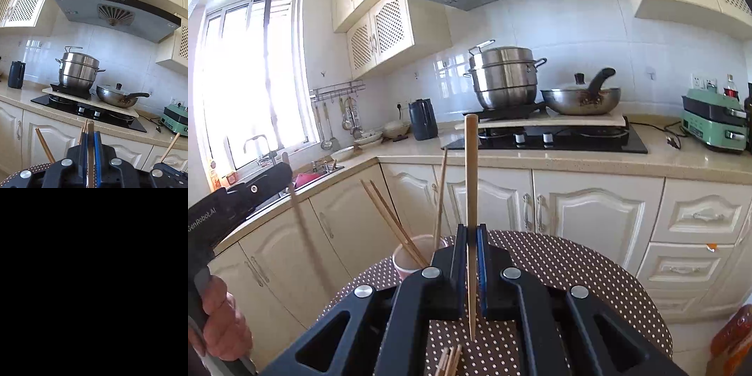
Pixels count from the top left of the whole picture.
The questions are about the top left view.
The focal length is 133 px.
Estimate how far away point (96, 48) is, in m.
1.17
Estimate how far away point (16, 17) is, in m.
0.88
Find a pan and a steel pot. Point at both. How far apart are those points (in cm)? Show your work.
Pan: pixel (116, 95), depth ≈ 82.1 cm
Steel pot: pixel (78, 73), depth ≈ 86.1 cm
Difference in the image plane ≈ 28.4 cm
Depth difference = 86.1 - 82.1 = 4.0 cm
Total distance = √(difference in the image plane² + depth difference²) = √(28.4² + 4.0²) = 28.7 cm
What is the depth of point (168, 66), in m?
1.04
